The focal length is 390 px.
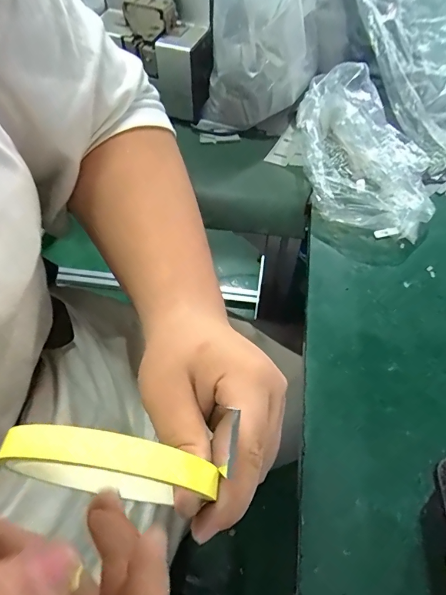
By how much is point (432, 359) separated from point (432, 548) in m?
0.13

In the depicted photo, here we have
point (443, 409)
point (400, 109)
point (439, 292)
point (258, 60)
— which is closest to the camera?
point (443, 409)

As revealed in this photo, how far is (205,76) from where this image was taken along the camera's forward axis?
44.0cm

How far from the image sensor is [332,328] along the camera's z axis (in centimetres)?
31.1

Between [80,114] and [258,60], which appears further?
[258,60]

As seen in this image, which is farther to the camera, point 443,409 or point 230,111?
point 230,111

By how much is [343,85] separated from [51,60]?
0.29 m

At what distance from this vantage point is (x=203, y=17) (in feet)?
1.35

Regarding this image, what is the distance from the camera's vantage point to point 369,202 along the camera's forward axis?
14.31 inches

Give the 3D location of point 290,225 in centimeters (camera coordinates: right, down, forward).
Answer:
(6.6, -7.0, 38.3)

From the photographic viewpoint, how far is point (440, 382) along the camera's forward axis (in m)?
0.28

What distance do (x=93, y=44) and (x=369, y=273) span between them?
0.27 meters

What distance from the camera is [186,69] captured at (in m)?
0.42

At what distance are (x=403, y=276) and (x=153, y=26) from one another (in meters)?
0.35

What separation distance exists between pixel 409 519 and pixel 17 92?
0.35m

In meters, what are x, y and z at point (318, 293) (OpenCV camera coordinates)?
(0.081, -0.003, 0.330)

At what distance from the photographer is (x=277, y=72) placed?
417 mm

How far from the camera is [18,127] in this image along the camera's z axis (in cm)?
25.6

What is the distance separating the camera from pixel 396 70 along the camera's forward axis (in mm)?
463

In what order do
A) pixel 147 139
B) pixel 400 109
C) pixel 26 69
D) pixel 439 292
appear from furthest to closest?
pixel 400 109 → pixel 439 292 → pixel 147 139 → pixel 26 69

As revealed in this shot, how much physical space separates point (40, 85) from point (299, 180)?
0.24 meters

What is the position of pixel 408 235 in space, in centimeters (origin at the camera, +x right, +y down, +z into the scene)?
(17.7, -5.9, 36.7)

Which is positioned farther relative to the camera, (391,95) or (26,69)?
(391,95)
